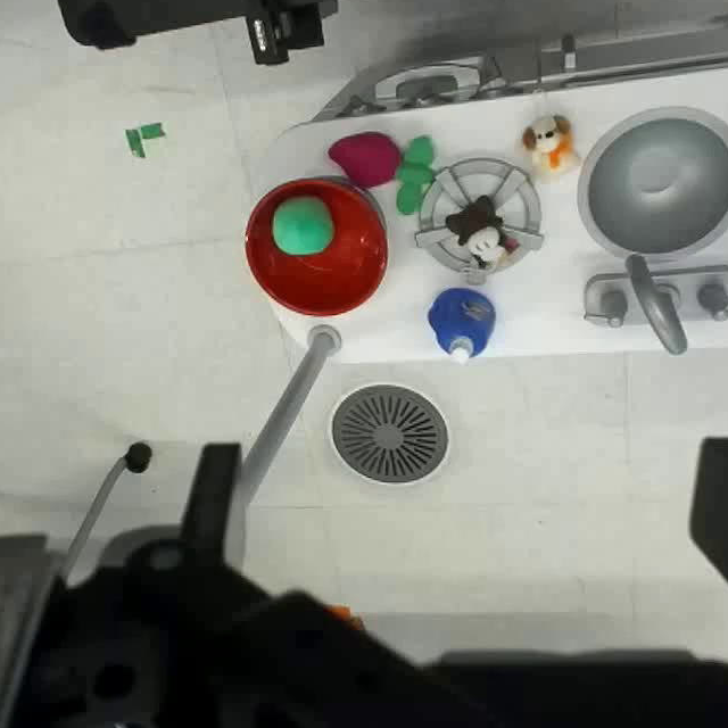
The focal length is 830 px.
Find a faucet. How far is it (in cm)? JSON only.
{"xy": [654, 295], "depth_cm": 77.9}
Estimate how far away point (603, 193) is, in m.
0.898
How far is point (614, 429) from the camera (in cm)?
155.4
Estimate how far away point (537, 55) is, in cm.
109.5
